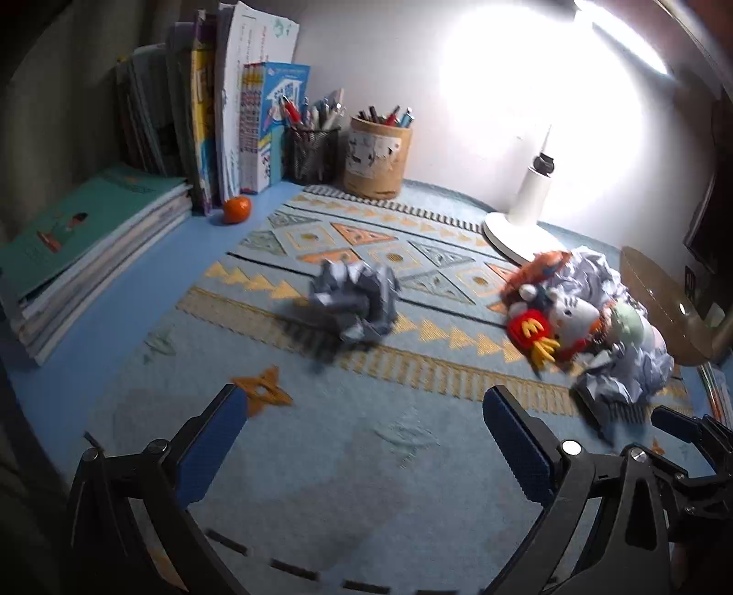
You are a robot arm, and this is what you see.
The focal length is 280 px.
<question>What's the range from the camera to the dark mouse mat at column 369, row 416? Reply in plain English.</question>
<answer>I can't tell, because I don't see any dark mouse mat.</answer>
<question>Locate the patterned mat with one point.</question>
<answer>column 366, row 412</answer>
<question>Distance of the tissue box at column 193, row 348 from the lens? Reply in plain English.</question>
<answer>I don't see a tissue box.</answer>
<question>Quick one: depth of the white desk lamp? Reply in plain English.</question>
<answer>I'd say 36.1 cm.</answer>
